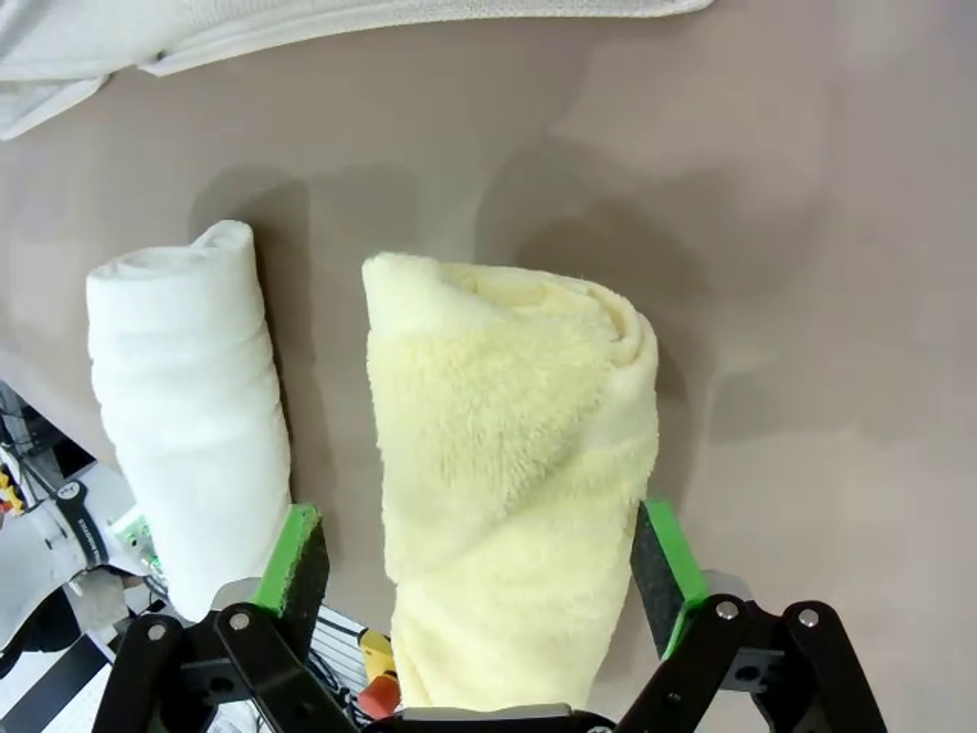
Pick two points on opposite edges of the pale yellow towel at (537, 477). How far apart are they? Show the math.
Real span ≈ 7.1 cm
Edges: (381, 483), (651, 474)
Span in pixels = sqrt((651 - 381)^2 + (483 - 474)^2) = 270 px
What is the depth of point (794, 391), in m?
0.155
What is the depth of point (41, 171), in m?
0.318
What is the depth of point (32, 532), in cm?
52.5
